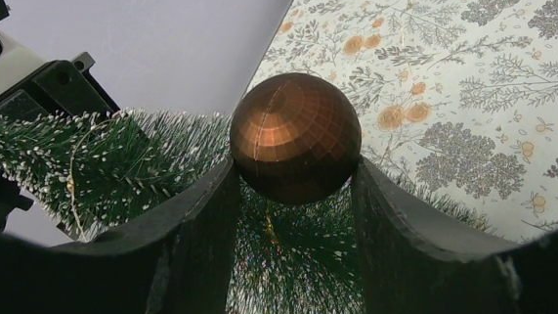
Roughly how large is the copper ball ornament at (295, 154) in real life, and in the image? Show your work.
Real span ≈ 4.4 cm
Edge pixels: (295, 73), (295, 204)
Span in pixels = 204 − 73 = 131 px
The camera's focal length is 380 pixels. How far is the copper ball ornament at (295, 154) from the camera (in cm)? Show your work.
Distance from the camera = focal length × real span / span in pixels = 380 × 4.4 / 131 = 12.8 cm
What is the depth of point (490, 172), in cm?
41.3
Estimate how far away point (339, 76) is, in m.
0.647
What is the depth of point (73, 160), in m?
0.147
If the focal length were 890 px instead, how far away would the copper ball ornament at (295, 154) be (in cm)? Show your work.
Distance from the camera = focal length × real span / span in pixels = 890 × 4.4 / 131 = 29.9 cm
